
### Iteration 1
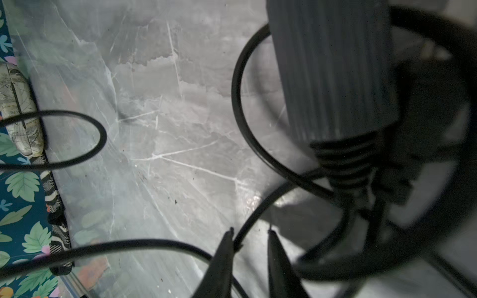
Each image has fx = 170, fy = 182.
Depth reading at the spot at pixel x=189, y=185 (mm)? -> 134
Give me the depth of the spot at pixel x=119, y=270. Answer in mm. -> 241
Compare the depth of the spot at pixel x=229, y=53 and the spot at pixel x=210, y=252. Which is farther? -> spot at pixel x=210, y=252
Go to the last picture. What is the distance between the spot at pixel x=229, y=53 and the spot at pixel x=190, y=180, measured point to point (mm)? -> 90

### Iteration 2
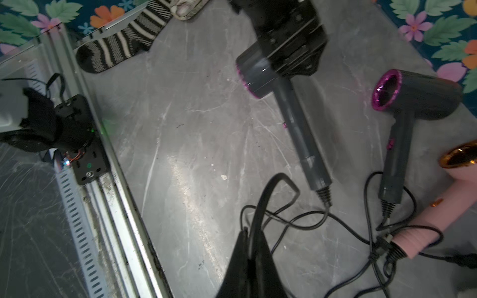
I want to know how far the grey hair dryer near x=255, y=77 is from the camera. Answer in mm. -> 222
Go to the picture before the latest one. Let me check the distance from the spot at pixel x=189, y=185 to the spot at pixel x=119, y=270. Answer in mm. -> 223
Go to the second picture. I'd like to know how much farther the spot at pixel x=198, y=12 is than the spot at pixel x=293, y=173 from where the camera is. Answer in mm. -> 90
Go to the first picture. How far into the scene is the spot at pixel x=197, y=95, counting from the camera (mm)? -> 114
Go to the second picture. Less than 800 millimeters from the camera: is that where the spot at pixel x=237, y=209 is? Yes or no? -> Yes
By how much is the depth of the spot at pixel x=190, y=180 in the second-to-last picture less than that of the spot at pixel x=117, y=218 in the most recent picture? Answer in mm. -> 226
